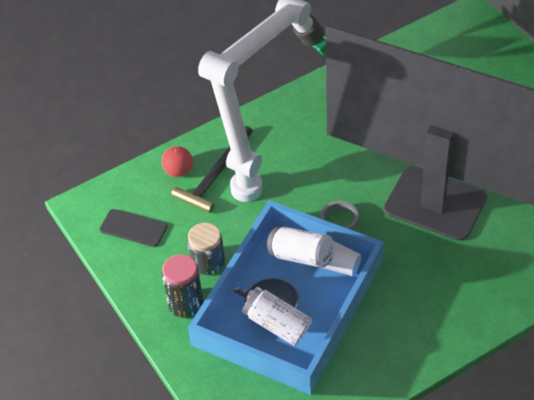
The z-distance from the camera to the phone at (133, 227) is 2.96 metres.
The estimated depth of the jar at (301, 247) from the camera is 2.74 metres.
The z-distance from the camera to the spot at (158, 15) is 4.54 metres.
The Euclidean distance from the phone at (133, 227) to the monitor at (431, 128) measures 0.77 metres.
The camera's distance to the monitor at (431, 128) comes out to 2.76 metres.
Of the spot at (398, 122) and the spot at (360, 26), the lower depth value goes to the spot at (398, 122).
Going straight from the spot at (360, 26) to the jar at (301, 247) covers 1.88 metres.
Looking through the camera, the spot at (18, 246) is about 3.88 metres away.
